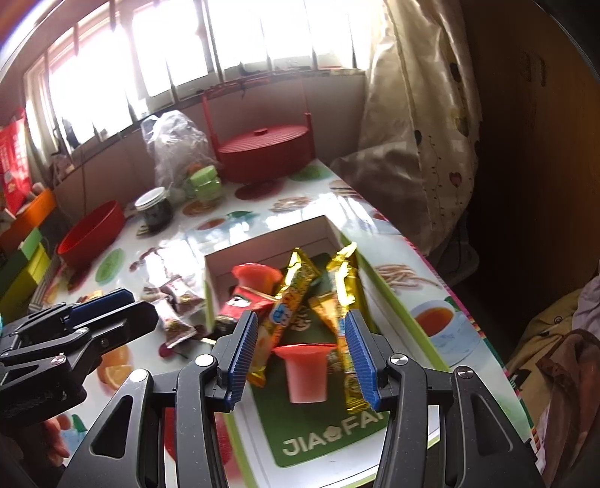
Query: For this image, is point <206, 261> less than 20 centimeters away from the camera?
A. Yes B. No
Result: B
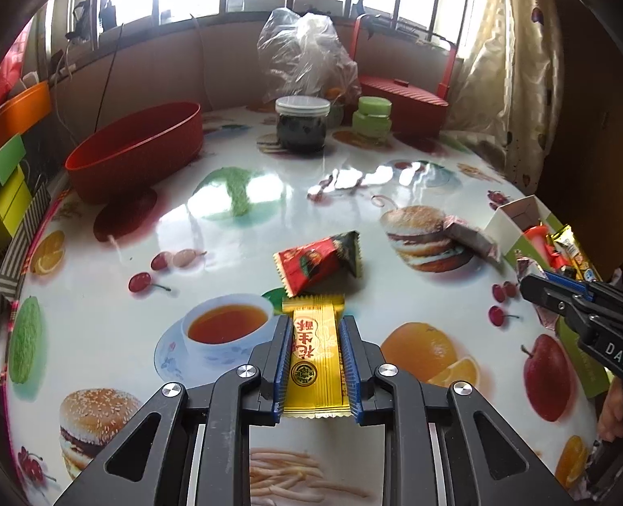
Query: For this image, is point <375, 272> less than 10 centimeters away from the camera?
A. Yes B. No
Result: B
